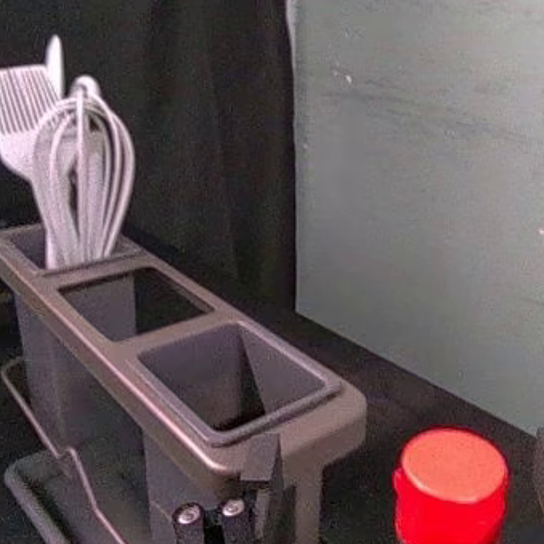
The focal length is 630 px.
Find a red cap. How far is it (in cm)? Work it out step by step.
Pixel: (453, 475)
Edge pixels: (397, 496), (504, 496)
Apparent size = 504 - 397 = 107 px
True size ~ 2.8 cm
Depth = focal length * true size / apparent size = 630 * 2.8 / 107 = 16.5 cm
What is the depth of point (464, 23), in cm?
75.4
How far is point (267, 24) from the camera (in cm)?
91.3
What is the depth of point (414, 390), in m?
0.485
